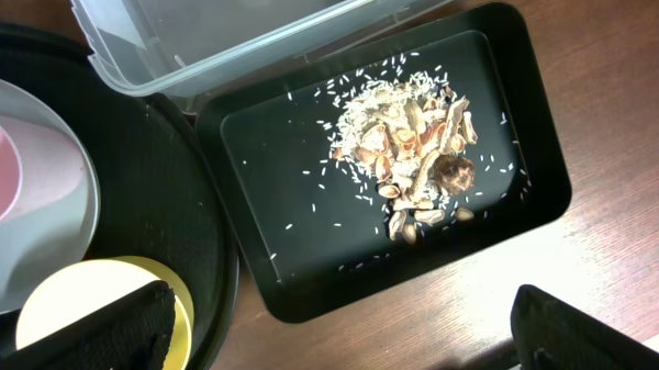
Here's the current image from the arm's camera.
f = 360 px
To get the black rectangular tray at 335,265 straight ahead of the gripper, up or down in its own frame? It's down in the gripper's frame.
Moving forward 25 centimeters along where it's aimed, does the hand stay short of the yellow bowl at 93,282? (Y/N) N
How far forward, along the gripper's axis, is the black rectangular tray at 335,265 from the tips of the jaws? The black rectangular tray at 335,265 is 18.5 centimeters ahead.
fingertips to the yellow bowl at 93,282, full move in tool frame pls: Go 18.0 centimeters left, 10.9 centimeters down and 12.7 centimeters forward.
